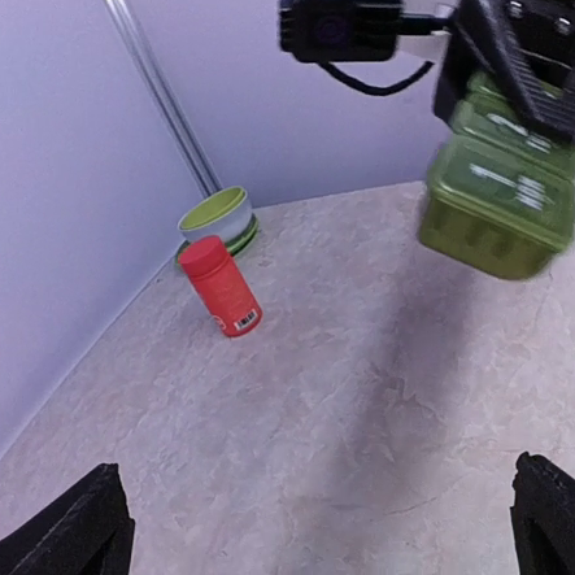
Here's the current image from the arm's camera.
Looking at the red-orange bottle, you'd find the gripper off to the right in this shot.
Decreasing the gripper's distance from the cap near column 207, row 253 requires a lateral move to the left.
